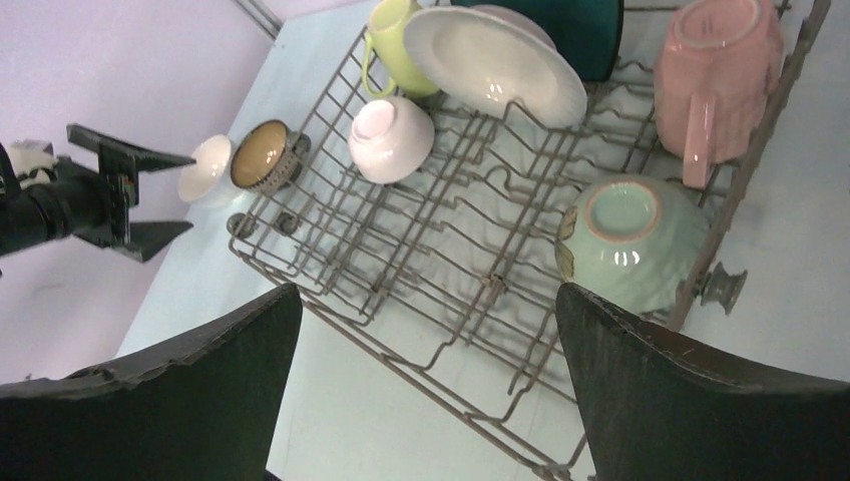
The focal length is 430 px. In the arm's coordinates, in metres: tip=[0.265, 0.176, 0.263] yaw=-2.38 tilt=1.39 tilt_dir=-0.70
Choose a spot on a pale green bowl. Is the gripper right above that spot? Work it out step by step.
Pale green bowl: pixel (632, 230)
Going straight down, the gripper lands at: (585, 390)
Offset right in the image ≈ 0.063 m
Offset up in the image ≈ 0.093 m
Image right, in the arm's axes = (cos(yaw), sin(yaw)) = (cos(-2.38), sin(-2.38)) = (-0.724, -0.690)
Image up, in the arm's axes = (-sin(yaw), cos(yaw)) = (0.690, -0.724)
Move = offset right × image right + offset up × image up = 0.063 × (-0.724, -0.690) + 0.093 × (0.690, -0.724) = (0.019, -0.111) m
Goal = tip + move = (0.265, 0.176) + (0.019, -0.111) = (0.284, 0.065) m
Length of the move = √(0.019² + (-0.111)²) = 0.113 m
Lined up (within 0.02 m)? 0.113 ≥ 0.02, so no
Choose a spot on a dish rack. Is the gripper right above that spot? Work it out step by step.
Dish rack: pixel (417, 258)
Going straight down, the gripper lands at: (585, 390)
Offset right in the image ≈ -0.155 m
Offset up in the image ≈ 0.151 m
Image right, in the arm's axes = (cos(yaw), sin(yaw)) = (cos(-2.38), sin(-2.38)) = (-0.724, -0.690)
Image up, in the arm's axes = (-sin(yaw), cos(yaw)) = (0.690, -0.724)
Move = offset right × image right + offset up × image up = -0.155 × (-0.724, -0.690) + 0.151 × (0.690, -0.724) = (0.216, -0.002) m
Goal = tip + move = (0.265, 0.176) + (0.216, -0.002) = (0.481, 0.174) m
Length of the move = √(0.216² + (-0.002)²) = 0.216 m
Lined up (within 0.02 m)? 0.216 ≥ 0.02, so no
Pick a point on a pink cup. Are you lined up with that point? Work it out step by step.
Pink cup: pixel (718, 65)
Going straight down, the gripper lands at: (585, 390)
Offset right in the image ≈ 0.138 m
Offset up in the image ≈ 0.178 m
Image right, in the arm's axes = (cos(yaw), sin(yaw)) = (cos(-2.38), sin(-2.38)) = (-0.724, -0.690)
Image up, in the arm's axes = (-sin(yaw), cos(yaw)) = (0.690, -0.724)
Move = offset right × image right + offset up × image up = 0.138 × (-0.724, -0.690) + 0.178 × (0.690, -0.724) = (0.023, -0.224) m
Goal = tip + move = (0.265, 0.176) + (0.023, -0.224) = (0.288, -0.048) m
Length of the move = √(0.023² + (-0.224)²) = 0.225 m
Lined up (within 0.02 m)? 0.225 ≥ 0.02, so no
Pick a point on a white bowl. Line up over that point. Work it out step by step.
White bowl: pixel (391, 137)
Going straight down, the gripper lands at: (585, 390)
Offset right in the image ≈ -0.155 m
Offset up in the image ≈ 0.276 m
Image right, in the arm's axes = (cos(yaw), sin(yaw)) = (cos(-2.38), sin(-2.38)) = (-0.724, -0.690)
Image up, in the arm's axes = (-sin(yaw), cos(yaw)) = (0.690, -0.724)
Move = offset right × image right + offset up × image up = -0.155 × (-0.724, -0.690) + 0.276 × (0.690, -0.724) = (0.303, -0.093) m
Goal = tip + move = (0.265, 0.176) + (0.303, -0.093) = (0.568, 0.083) m
Length of the move = √(0.303² + (-0.093)²) = 0.317 m
Lined up before the move (within 0.02 m)? 0.317 ≥ 0.02, so no
